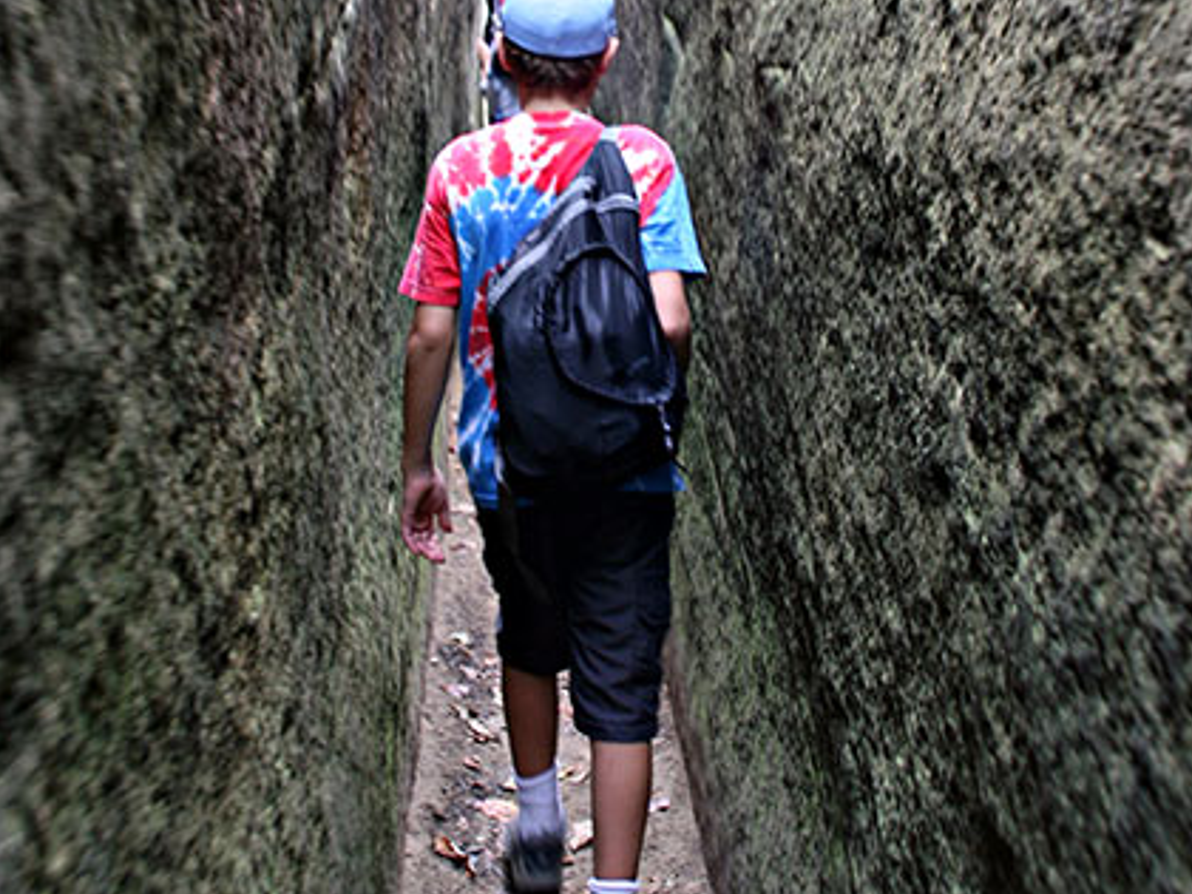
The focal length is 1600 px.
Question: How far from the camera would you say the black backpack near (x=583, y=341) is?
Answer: The range from the camera to the black backpack near (x=583, y=341) is 2.22 m.

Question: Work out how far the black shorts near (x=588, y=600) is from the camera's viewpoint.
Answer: Relative to the camera, the black shorts near (x=588, y=600) sits at a depth of 2.41 m.

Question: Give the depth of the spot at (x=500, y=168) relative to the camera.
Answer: The spot at (x=500, y=168) has a depth from the camera of 2.32 m.

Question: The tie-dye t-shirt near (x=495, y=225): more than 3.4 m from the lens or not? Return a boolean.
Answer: false

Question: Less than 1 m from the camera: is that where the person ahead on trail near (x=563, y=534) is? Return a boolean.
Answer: false

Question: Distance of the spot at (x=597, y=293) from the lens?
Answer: Relative to the camera, the spot at (x=597, y=293) sits at a depth of 2.22 m.

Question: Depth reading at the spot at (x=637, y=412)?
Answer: Looking through the camera, the spot at (x=637, y=412) is about 2.25 m away.

